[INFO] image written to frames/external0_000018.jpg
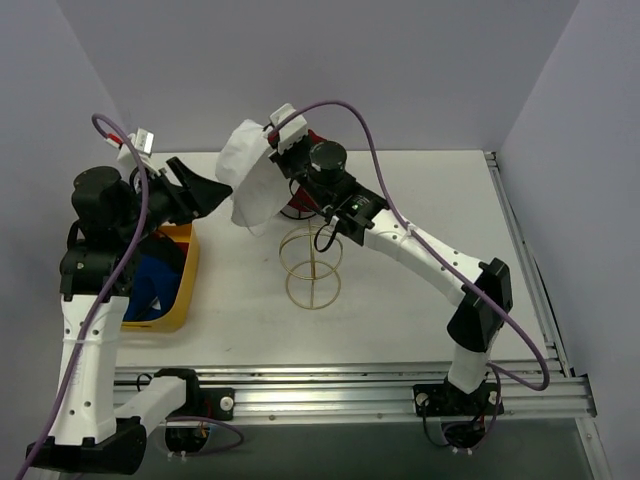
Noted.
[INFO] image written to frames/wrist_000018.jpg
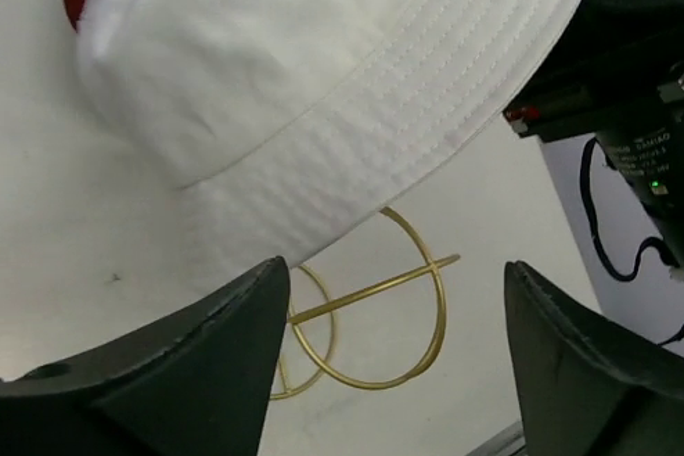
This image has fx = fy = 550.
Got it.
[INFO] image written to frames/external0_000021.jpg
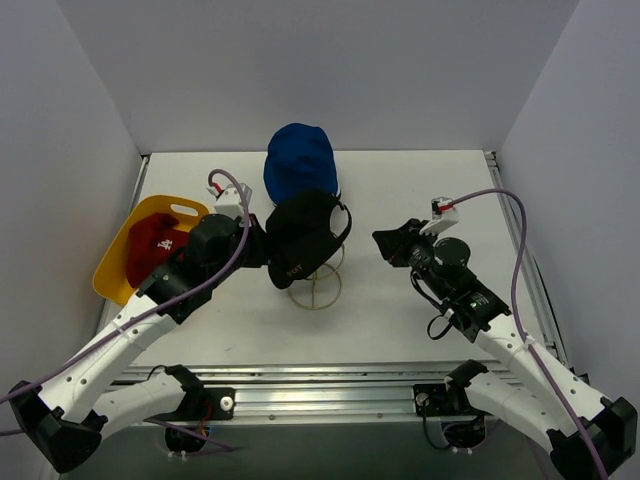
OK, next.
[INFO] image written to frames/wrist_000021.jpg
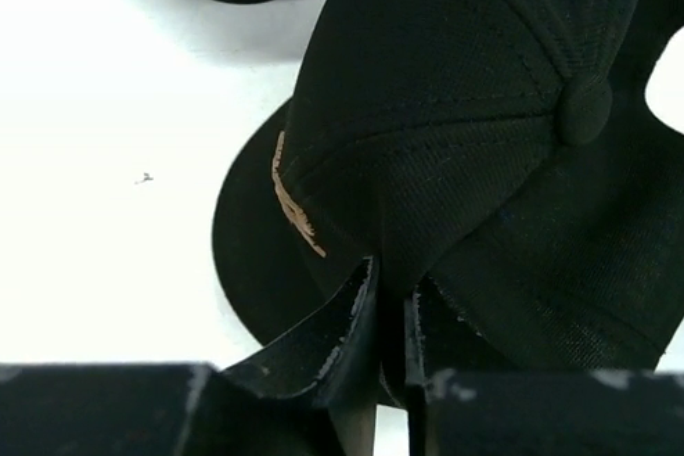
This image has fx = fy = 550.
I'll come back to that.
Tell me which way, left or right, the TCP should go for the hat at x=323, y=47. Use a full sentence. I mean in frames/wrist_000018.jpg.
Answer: To grasp the hat at x=323, y=47, the jaws have to slide left.
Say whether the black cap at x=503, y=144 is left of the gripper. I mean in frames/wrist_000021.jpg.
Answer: no
